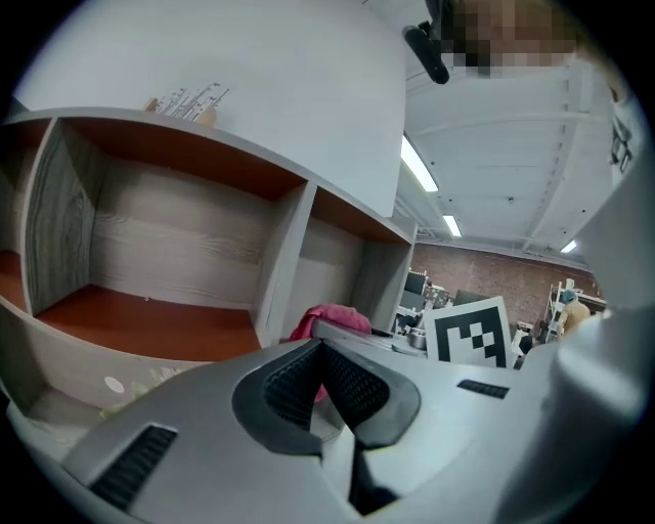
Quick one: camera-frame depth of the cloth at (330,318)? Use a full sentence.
From the viewpoint of this photo, the cloth at (330,318) is 17.7 cm away.

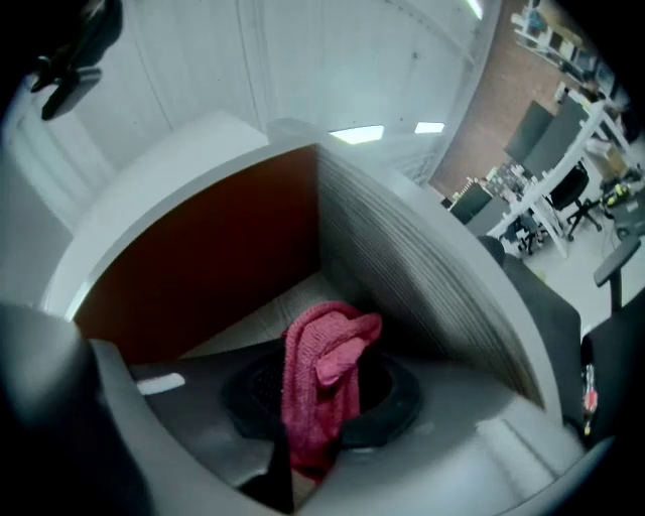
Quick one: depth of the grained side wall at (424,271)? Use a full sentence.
From the viewpoint of this photo, the grained side wall at (424,271) is 4.6 cm away.

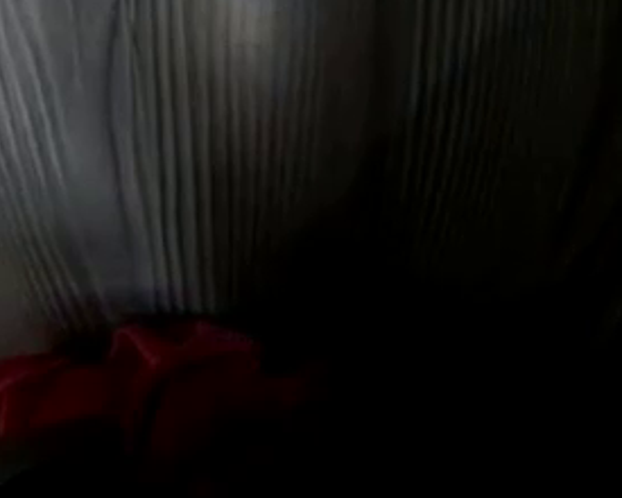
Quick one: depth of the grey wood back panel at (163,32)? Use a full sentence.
From the viewpoint of this photo, the grey wood back panel at (163,32) is 7.0 cm away.

